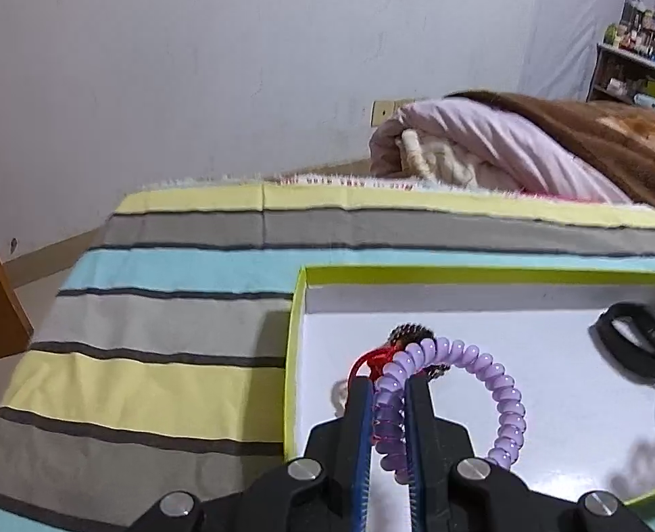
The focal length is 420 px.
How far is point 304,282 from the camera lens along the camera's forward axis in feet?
0.751

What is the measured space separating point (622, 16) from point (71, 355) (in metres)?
2.830

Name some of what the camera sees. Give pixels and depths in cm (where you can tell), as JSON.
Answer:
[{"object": "striped cloth", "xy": [176, 330], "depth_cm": 23.2}, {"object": "green-rimmed white tray", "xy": [460, 277], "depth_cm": 23.7}, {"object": "purple spiral hair tie", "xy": [484, 387]}]

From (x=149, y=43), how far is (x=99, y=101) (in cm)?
19.8

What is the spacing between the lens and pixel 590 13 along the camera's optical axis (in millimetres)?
1559

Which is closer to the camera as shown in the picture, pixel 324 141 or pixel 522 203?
pixel 522 203

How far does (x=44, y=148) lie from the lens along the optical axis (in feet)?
2.979

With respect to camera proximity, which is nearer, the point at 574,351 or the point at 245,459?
the point at 245,459

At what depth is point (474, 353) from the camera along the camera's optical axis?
132 mm

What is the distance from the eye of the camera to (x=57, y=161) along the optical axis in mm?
947

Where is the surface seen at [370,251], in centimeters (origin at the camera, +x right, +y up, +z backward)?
(3.1, 1.0, -29.8)

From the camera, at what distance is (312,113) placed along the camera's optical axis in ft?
4.148

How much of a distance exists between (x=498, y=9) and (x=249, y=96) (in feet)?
3.450

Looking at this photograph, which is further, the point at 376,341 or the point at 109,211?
the point at 109,211

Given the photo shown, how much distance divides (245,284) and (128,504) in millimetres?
155

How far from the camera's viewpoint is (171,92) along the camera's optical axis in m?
1.017

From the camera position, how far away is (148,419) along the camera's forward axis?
0.597ft

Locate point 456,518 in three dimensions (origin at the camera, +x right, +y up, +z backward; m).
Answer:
(0.023, -0.048, -0.066)
